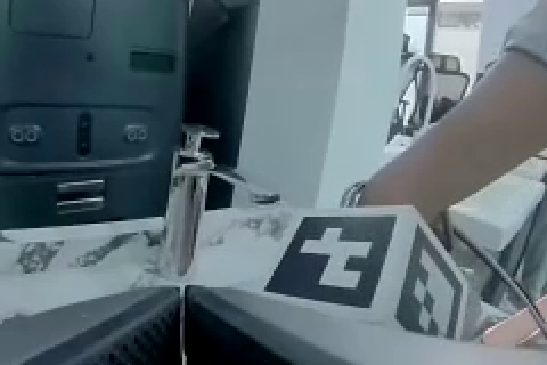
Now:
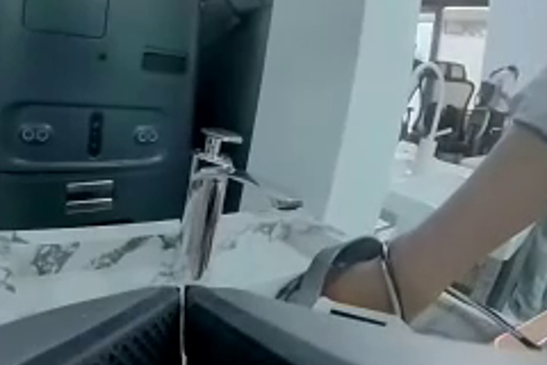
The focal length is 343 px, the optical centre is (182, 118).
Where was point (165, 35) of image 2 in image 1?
[152, 34]
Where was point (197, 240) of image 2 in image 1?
[180, 236]
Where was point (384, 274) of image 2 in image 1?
moved
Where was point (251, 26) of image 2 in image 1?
[241, 23]
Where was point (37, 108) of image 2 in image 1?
[26, 109]
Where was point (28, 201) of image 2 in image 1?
[20, 203]
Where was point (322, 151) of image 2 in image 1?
[311, 146]
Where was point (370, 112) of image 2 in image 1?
[358, 105]
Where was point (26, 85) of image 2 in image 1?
[14, 87]
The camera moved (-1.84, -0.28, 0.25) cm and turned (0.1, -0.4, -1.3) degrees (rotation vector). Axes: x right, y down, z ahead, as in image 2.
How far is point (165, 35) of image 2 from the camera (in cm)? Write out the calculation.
In image 1: (152, 34)
Lens distortion: small
Corrected for the turn = (152, 34) rotated by (-0.1, 0.4, 1.3) degrees = (156, 34)
Parallax in x = 156 - 165 = -9 px, too small to triangulate
Depth by eye ≈ 74.3 cm
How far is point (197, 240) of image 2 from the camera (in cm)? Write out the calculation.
In image 1: (180, 236)
Lens distortion: small
Corrected for the turn = (180, 236) rotated by (-0.1, 0.4, 1.3) degrees = (180, 237)
Parallax in x = 180 - 197 = -17 px
Pixels from centre = 180 - 182 = -2 px
Depth = (focal length · move right - pixels from centre · move ahead) / parallax = (343 · (-1.84) - (-2) · 0.25) / (-17) = (-631.12 - (-0.5)) / (-17) = -630.62 / (-17) = 37.1 cm
